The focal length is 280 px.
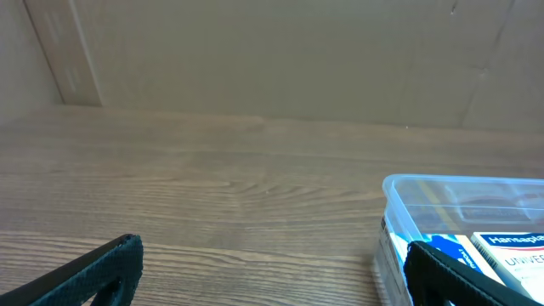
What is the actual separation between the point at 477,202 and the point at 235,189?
285 millimetres

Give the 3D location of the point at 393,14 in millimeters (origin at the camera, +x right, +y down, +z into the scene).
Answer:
(221, -255, 499)

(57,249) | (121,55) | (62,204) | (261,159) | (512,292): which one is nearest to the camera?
(512,292)

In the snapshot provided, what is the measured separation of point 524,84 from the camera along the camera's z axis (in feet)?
1.805

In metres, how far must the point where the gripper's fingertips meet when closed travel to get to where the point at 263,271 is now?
0.202

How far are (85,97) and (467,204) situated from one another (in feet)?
2.409

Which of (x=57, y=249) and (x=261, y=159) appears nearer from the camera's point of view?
(x=57, y=249)

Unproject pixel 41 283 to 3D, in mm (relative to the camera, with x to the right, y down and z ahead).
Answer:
(-51, 29, 60)

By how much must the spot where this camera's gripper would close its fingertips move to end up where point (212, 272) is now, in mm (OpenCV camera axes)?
(-60, 85, 180)

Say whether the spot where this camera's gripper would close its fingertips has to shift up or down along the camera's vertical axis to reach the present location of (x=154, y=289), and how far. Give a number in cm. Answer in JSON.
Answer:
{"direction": "down", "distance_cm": 9.3}

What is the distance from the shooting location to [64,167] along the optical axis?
0.421m

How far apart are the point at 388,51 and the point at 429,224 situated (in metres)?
0.371

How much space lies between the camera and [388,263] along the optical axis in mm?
247

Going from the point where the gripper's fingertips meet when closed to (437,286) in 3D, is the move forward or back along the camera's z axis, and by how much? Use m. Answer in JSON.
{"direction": "back", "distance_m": 0.017}

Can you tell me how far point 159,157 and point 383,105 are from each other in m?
0.459

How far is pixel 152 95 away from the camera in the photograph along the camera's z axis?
0.609 metres

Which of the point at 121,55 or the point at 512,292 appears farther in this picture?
the point at 121,55

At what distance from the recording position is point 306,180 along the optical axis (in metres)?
0.415

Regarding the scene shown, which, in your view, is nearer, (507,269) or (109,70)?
(507,269)

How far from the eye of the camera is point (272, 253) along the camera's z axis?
0.297 metres

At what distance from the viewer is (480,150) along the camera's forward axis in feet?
1.707

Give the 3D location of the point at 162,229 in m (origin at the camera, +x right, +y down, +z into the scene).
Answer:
(-0.129, 0.088, 0.321)

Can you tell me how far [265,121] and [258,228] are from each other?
0.315 metres

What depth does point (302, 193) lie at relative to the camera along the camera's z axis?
1.273 ft

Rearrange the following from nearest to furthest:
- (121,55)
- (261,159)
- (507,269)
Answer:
(507,269) < (261,159) < (121,55)

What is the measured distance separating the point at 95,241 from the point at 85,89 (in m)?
0.453

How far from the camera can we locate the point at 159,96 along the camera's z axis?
60.9 cm
